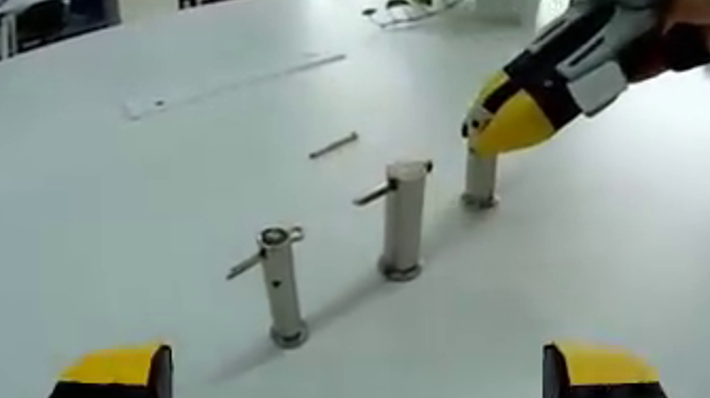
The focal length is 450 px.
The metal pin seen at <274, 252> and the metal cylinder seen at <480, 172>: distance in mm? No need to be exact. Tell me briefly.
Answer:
About 162 mm, straight-line.
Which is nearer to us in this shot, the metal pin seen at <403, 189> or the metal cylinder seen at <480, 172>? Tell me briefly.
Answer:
Closer: the metal pin
